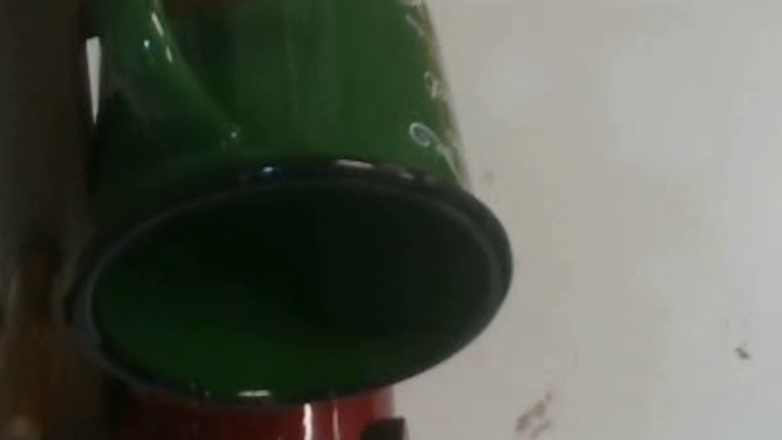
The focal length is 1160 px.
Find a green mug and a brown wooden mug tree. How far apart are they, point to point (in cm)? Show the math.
Green mug: pixel (294, 246), depth ≈ 29.4 cm
Brown wooden mug tree: pixel (0, 385), depth ≈ 21.5 cm
Offset across the image ≈ 5.0 cm
Depth offset = 29.4 - 21.5 = 7.9 cm
Total distance = √(offset across the image² + depth offset²) = √(5.0² + 7.9²) = 9.3 cm
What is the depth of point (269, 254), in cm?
29.3
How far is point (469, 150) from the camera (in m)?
0.543
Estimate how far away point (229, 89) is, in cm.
21.5
